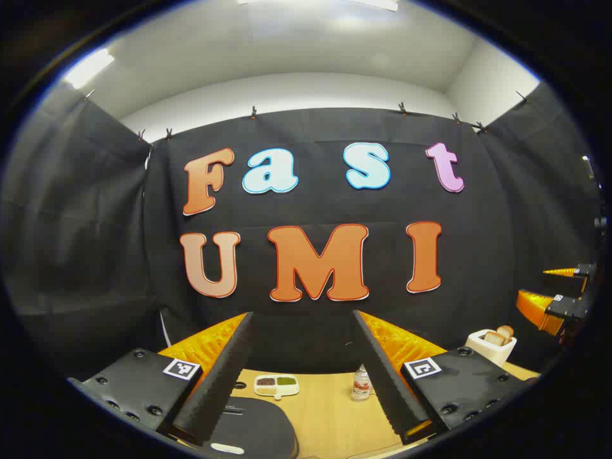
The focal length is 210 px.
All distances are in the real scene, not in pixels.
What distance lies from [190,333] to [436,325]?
1.145 metres

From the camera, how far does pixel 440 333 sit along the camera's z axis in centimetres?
53.2

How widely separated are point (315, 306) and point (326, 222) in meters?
0.346

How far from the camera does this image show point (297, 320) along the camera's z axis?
2.254 feet

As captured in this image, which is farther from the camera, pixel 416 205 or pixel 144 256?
pixel 144 256

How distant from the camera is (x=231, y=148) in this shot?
0.870 meters

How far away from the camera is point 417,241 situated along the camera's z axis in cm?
63.0

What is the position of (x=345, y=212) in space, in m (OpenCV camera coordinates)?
(0.142, -0.068, 0.713)

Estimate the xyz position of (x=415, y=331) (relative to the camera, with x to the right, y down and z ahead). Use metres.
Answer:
(0.403, 0.416, 0.572)

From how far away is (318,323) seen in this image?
67.2cm

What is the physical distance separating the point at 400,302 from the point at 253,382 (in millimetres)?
652

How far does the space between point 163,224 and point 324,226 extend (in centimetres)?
82.9

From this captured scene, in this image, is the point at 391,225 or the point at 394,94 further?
the point at 394,94

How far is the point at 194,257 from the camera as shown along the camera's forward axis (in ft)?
2.695

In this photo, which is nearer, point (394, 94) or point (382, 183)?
point (382, 183)

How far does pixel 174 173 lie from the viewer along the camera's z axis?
0.903m

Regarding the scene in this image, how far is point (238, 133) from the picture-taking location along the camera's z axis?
88.1 centimetres
